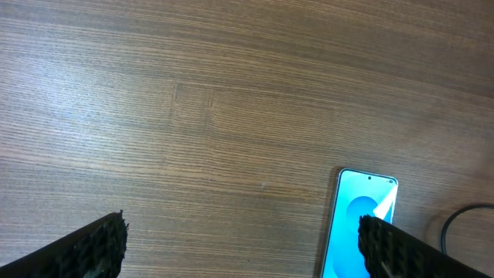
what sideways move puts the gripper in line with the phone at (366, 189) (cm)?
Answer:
Approximately 13.2 cm right.
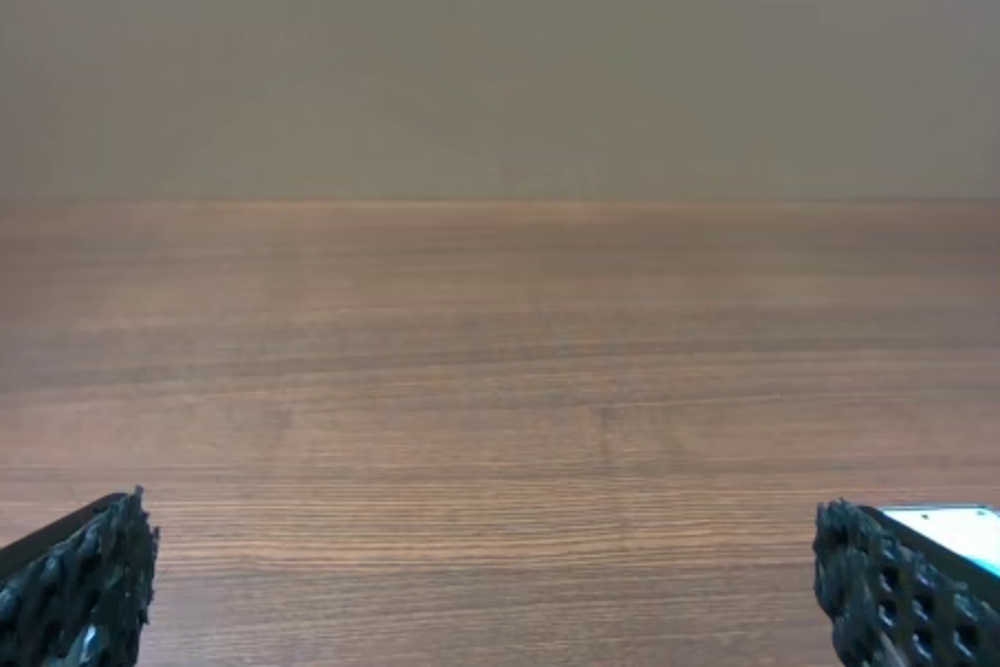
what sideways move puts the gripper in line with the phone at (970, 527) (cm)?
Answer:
Approximately 20.5 cm right.
